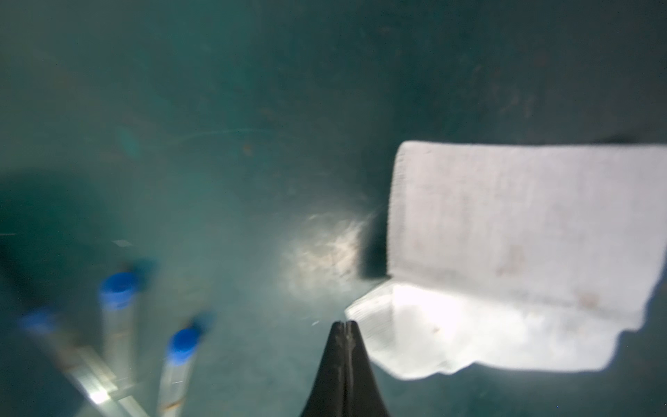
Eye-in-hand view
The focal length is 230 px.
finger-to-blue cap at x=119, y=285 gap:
16.0cm
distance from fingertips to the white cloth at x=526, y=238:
7.2cm
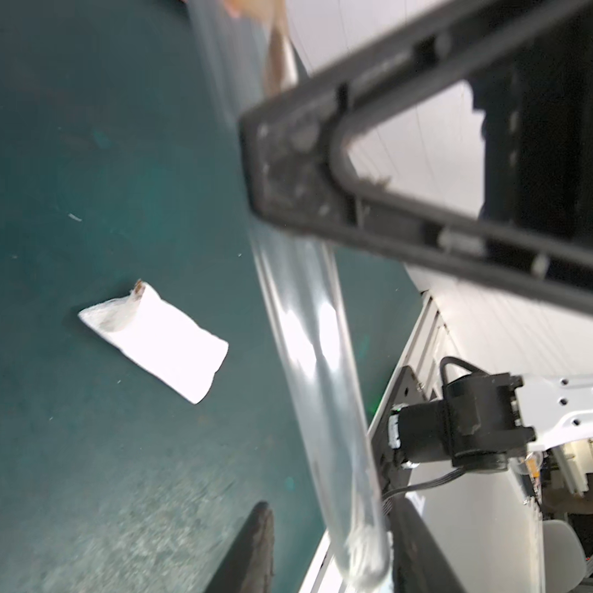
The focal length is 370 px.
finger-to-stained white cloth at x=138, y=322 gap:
18.6cm
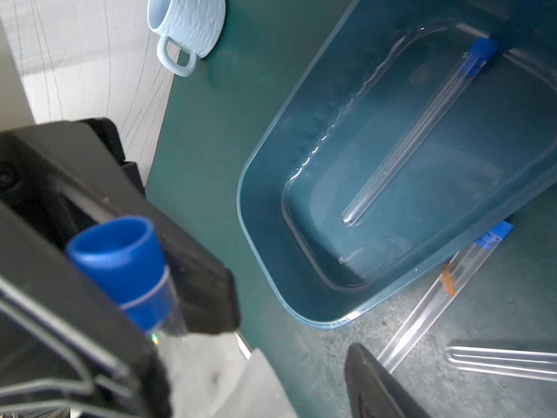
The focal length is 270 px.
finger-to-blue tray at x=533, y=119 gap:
22.7cm
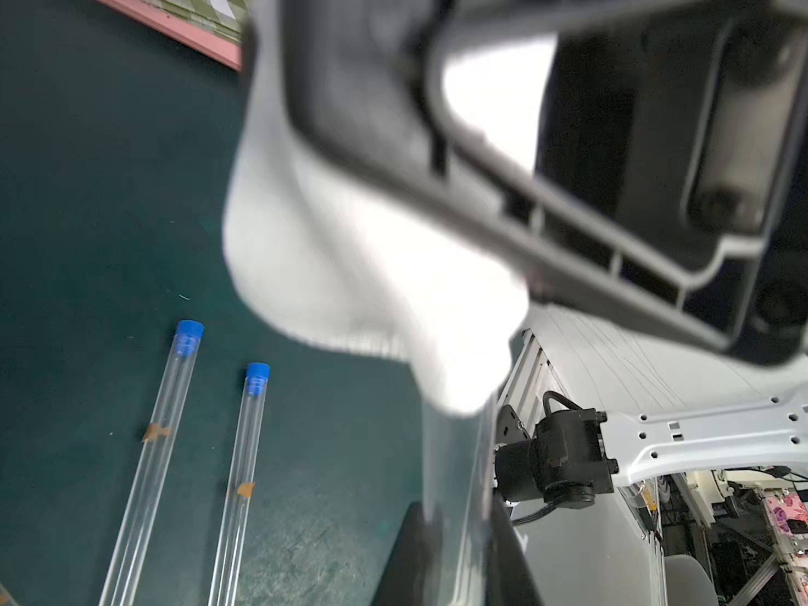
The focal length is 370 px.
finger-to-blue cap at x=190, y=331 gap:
24.1cm
